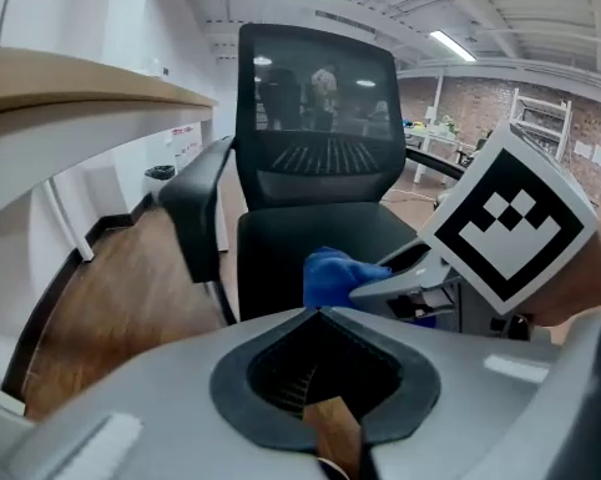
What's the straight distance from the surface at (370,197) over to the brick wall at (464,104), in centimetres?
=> 501.4 centimetres.
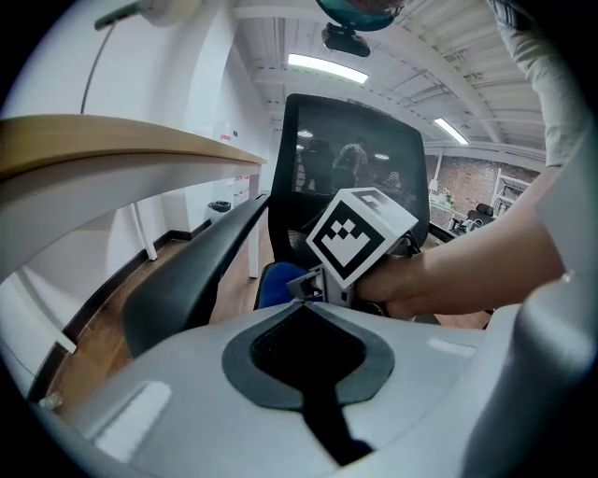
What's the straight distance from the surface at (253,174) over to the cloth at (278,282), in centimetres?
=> 49.8 centimetres.
